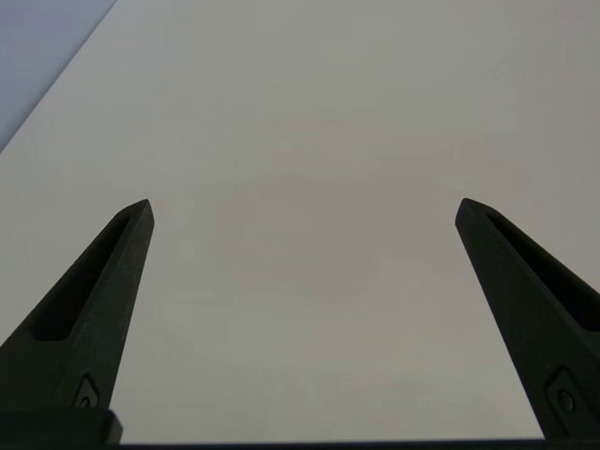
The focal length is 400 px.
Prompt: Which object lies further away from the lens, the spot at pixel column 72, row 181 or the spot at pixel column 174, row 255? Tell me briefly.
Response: The spot at pixel column 72, row 181 sits farther back.

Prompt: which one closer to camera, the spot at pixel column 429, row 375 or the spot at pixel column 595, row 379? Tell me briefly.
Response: The spot at pixel column 595, row 379 is in front.

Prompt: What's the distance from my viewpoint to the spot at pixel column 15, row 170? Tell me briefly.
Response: It's 315 millimetres away.

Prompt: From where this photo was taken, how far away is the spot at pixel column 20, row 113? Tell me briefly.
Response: Estimated at 353 millimetres.

